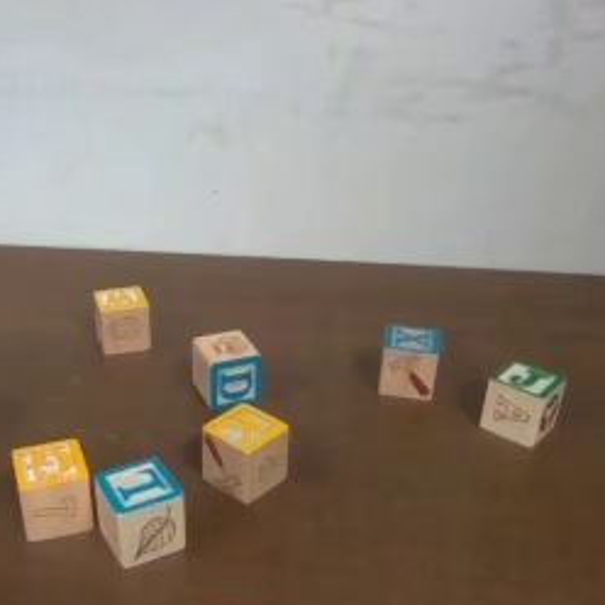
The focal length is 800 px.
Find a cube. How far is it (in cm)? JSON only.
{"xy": [523, 403], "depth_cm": 40.5}
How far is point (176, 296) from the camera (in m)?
0.570
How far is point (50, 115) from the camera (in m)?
0.593
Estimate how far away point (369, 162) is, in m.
0.583
